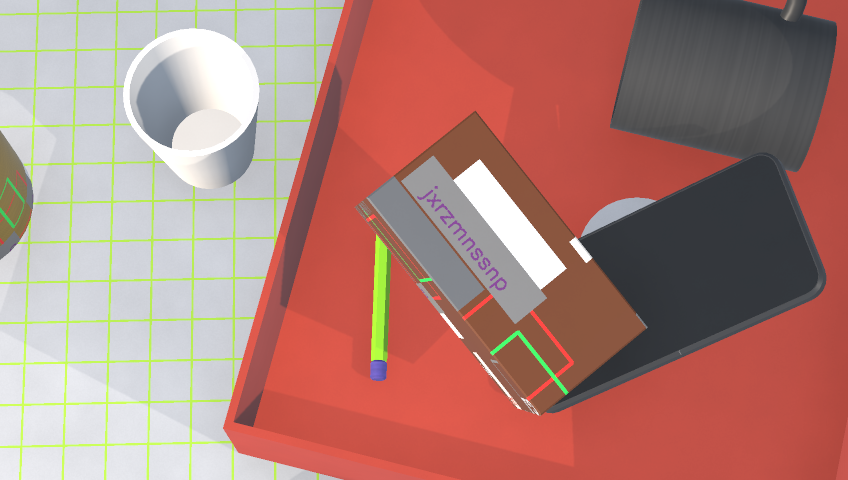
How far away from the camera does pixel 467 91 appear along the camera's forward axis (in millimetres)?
971

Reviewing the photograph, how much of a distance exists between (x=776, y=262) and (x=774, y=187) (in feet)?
0.121

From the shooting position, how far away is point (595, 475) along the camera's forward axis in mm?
916

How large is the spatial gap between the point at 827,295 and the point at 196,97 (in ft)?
1.131

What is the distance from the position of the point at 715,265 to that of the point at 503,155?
131mm

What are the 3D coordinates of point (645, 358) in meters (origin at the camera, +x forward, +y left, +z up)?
(0.886, -0.108, -0.058)

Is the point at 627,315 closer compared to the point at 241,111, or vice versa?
the point at 627,315

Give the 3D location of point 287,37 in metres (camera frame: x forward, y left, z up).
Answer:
(0.983, 0.074, 0.110)

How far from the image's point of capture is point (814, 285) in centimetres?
85.2

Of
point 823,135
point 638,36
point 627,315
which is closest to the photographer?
point 627,315

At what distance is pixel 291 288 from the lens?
36.99 inches

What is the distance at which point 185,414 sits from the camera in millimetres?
927

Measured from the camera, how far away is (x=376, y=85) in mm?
972

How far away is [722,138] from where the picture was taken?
91.0 cm

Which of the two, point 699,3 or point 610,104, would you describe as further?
point 610,104

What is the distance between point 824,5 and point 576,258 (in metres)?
0.259

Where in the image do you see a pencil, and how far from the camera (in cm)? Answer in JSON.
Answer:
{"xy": [380, 312], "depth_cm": 93.1}

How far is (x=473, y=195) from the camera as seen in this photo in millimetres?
818

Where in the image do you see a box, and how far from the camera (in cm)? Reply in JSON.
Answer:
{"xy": [501, 266], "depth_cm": 81.8}
